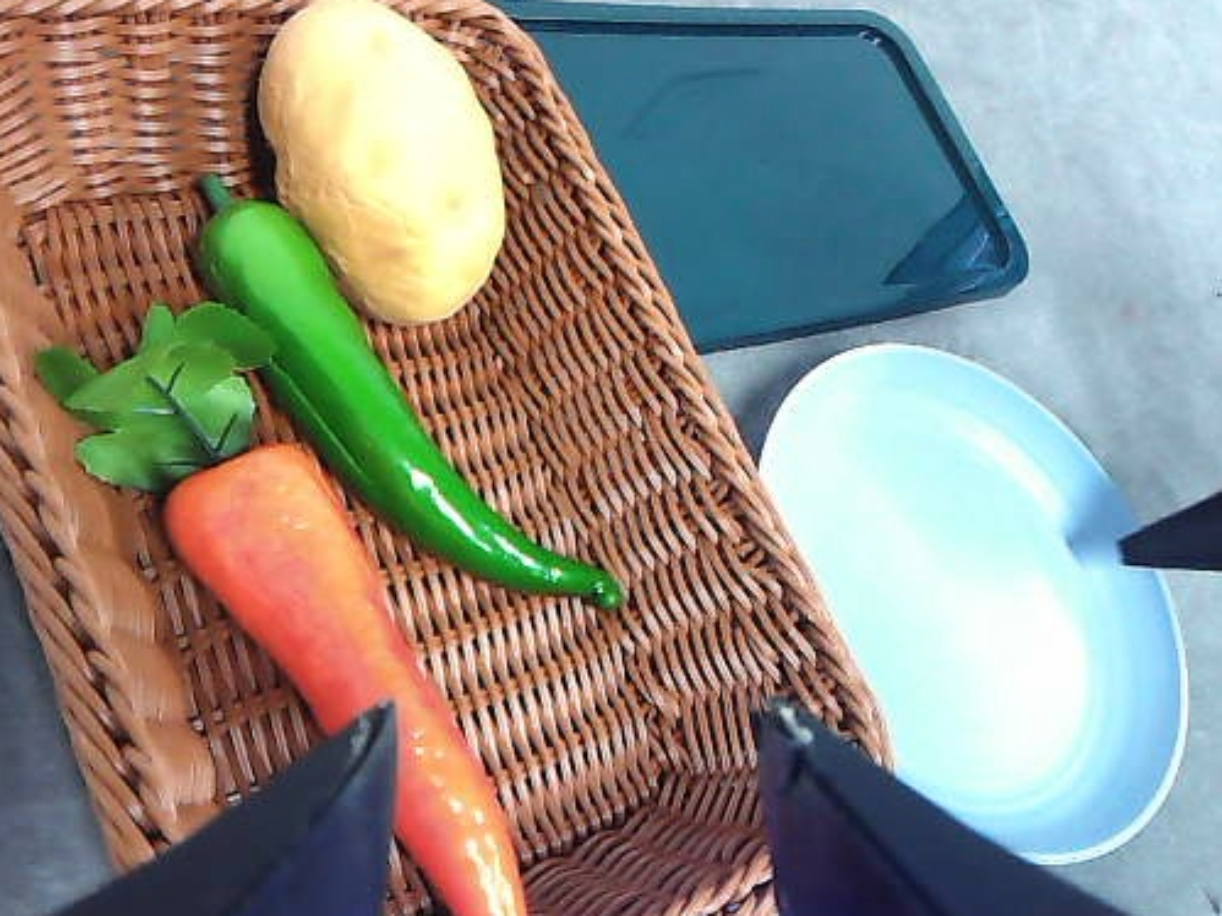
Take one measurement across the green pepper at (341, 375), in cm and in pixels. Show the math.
Real span ≈ 13.9 cm
Edge pixels: (209, 225), (531, 590)
Span in pixels = sqrt((531 - 209)^2 + (590 - 225)^2) = 487 px
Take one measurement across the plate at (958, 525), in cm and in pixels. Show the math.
Real span ≈ 20.0 cm
Edge pixels: (881, 347), (1110, 848)
Span in pixels = sqrt((1110 - 881)^2 + (848 - 347)^2) = 551 px
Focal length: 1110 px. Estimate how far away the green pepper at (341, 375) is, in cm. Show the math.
Distance = focal length * real span / span in pixels = 1110 * 13.9 / 487 = 31.7 cm
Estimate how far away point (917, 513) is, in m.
0.443
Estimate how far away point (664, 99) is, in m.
0.479
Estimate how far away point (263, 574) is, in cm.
26.9
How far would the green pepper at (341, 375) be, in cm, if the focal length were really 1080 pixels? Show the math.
Distance = focal length * real span / span in pixels = 1080 * 13.9 / 487 = 30.8 cm
